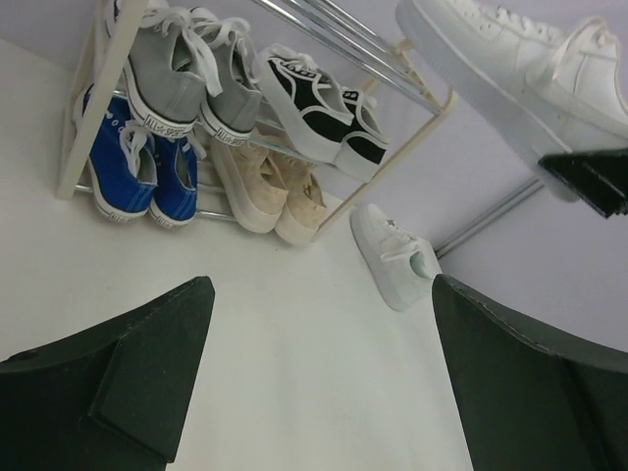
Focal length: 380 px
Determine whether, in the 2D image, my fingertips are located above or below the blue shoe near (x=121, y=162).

below

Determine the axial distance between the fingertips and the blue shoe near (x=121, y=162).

306 mm

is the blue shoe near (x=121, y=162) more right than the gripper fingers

no

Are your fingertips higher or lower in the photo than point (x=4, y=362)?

higher

